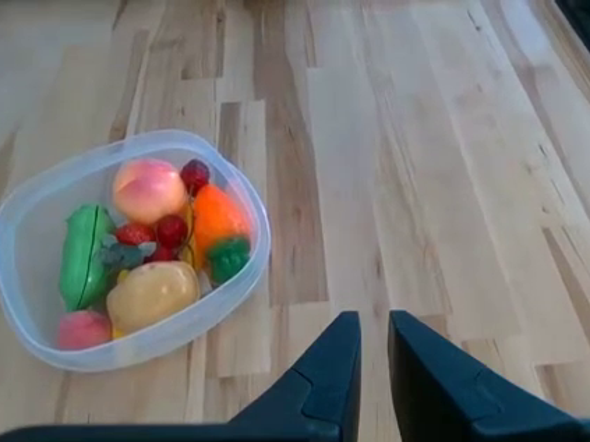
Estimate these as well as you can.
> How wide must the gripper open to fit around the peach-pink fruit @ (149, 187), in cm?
~5.2 cm
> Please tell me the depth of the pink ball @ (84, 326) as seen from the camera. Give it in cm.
~28.6 cm
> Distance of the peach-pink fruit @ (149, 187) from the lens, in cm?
~33.2 cm
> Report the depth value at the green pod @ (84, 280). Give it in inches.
~12.0 in
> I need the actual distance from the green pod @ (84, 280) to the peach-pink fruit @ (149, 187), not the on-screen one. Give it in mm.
~80 mm
